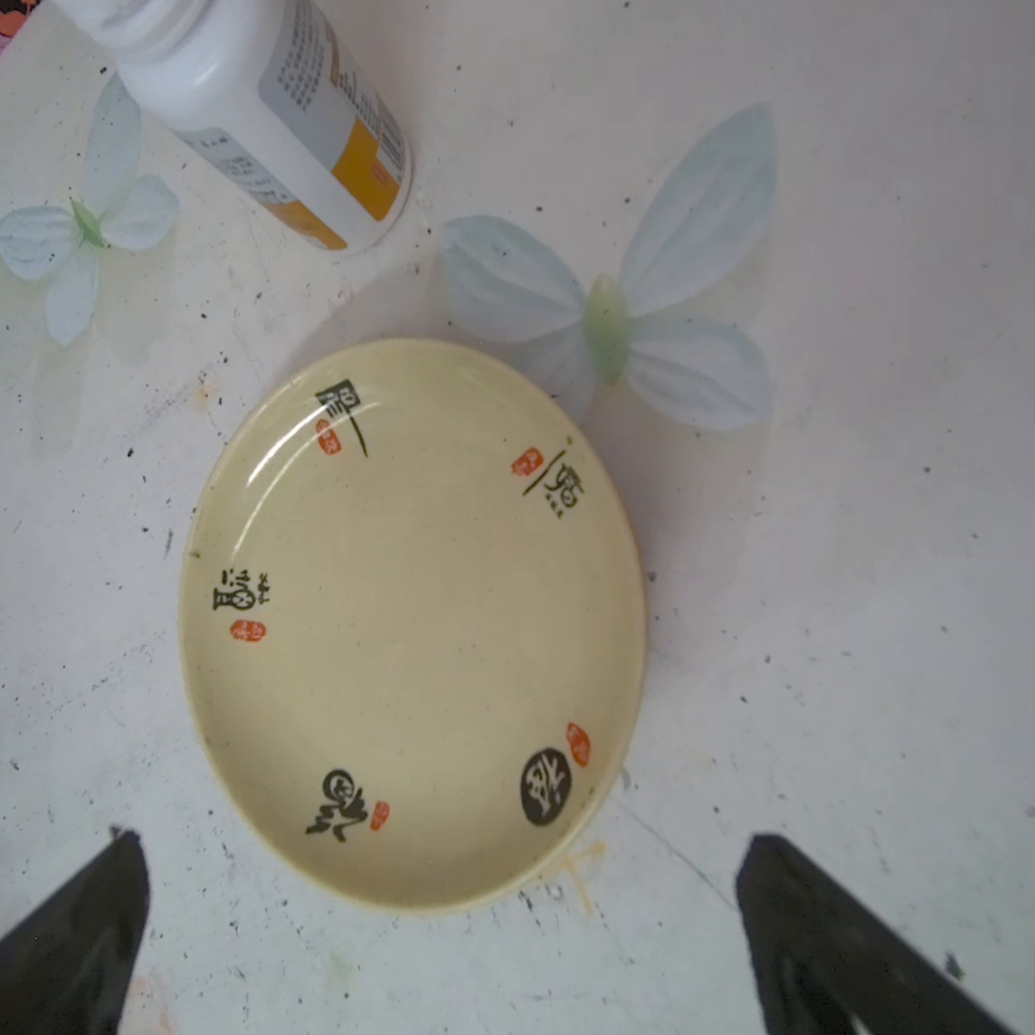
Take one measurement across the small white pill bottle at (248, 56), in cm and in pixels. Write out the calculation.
True size ≈ 4.7 cm
Opposite edges: (168, 125), (312, 2)
Apparent size = √((312 - 168)² + (125 - 2)²) = 189 px
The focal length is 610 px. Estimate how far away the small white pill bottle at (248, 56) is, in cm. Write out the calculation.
Distance = focal length · true size / apparent size = 610 · 4.7 / 189 = 15.2 cm
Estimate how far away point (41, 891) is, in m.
0.275
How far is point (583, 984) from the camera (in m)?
0.186
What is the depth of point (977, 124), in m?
0.156
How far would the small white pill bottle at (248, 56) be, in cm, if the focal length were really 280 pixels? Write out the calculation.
Distance = focal length · true size / apparent size = 280 · 4.7 / 189 = 7.0 cm
